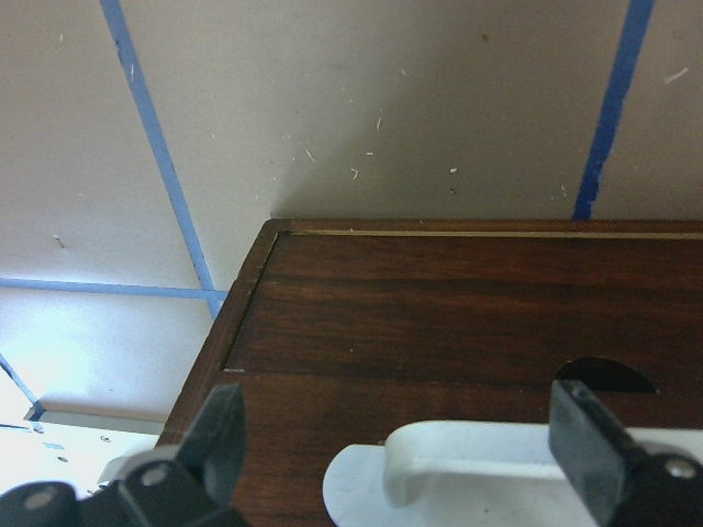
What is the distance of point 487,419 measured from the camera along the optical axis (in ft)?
0.637

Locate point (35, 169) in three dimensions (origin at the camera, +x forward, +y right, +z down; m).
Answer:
(0.316, -0.201, -0.057)

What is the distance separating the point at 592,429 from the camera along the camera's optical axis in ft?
0.378

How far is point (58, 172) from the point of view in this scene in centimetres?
31.5

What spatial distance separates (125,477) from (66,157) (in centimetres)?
26.7

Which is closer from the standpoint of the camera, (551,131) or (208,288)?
(551,131)

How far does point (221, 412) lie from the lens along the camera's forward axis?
0.411 feet

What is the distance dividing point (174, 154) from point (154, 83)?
0.041 metres

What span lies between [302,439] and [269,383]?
3.1 cm

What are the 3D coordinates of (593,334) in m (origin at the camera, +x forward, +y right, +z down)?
(0.221, 0.100, 0.031)

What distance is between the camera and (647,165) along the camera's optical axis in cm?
25.7

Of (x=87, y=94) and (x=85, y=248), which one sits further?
(x=85, y=248)

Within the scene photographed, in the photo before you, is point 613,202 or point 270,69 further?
point 613,202

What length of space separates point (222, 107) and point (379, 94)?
0.083 metres

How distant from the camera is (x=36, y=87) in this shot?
0.911ft

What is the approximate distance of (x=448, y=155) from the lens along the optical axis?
26.9cm

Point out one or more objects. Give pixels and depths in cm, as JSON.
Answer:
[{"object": "white plastic bar handle", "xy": [483, 448], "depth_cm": 16.4}]

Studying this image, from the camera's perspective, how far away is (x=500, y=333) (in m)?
0.226
